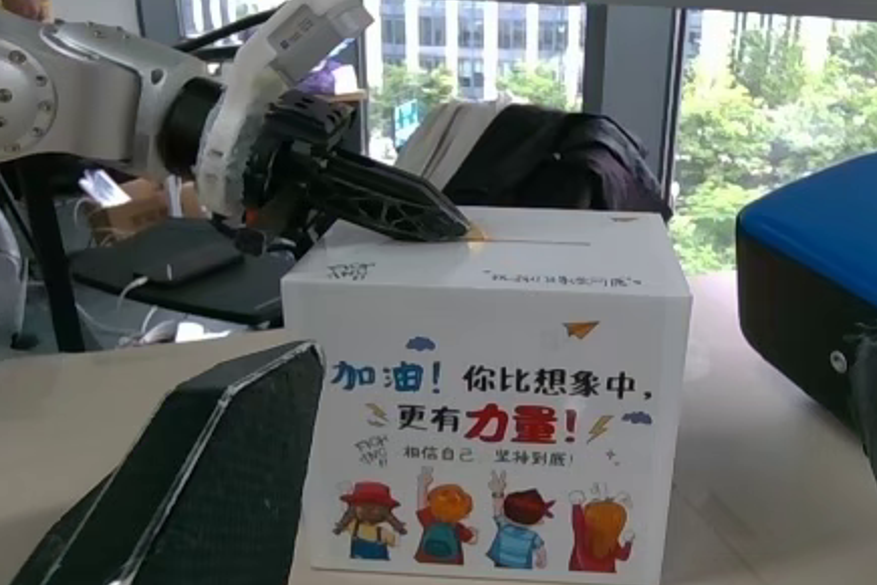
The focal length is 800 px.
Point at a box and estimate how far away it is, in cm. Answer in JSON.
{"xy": [494, 432], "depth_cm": 33.7}
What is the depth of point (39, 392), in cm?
50.7
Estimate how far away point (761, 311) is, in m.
0.509
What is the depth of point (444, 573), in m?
0.357
